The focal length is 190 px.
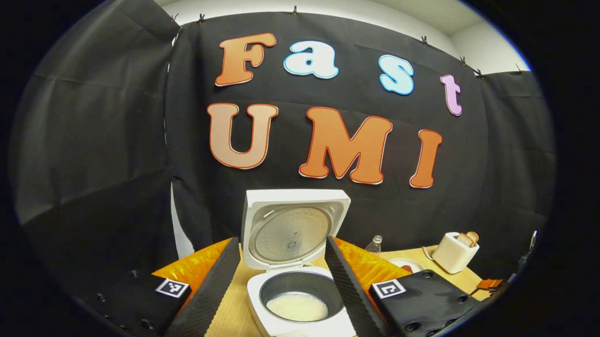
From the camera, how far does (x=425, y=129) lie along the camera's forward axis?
2.255ft

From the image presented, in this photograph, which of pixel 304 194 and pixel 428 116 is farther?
pixel 428 116

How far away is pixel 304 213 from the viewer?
38.3cm

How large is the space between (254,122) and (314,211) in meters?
0.506

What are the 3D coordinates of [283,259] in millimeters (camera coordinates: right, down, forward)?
(-37, 275, 432)

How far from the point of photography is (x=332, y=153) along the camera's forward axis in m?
0.723

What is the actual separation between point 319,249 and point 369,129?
1.790 ft

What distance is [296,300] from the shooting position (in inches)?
16.17

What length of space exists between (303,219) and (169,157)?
30.16 inches

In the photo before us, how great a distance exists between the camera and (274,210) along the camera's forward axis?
1.130ft

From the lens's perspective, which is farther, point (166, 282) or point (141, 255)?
point (141, 255)

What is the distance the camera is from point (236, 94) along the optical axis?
70.1 centimetres

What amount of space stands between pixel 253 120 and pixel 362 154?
0.476m

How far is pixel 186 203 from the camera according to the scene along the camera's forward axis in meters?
0.827

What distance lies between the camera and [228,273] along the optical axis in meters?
0.108

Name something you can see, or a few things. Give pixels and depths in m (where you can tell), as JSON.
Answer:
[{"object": "toaster", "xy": [456, 251]}, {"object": "wooden table", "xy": [226, 330]}, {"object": "open rice cooker", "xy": [299, 307]}, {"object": "small bottle", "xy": [374, 242], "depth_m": 0.552}]

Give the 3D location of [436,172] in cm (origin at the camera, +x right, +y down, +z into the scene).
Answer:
(67.2, 2.3, 71.8)

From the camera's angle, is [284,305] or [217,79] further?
[217,79]
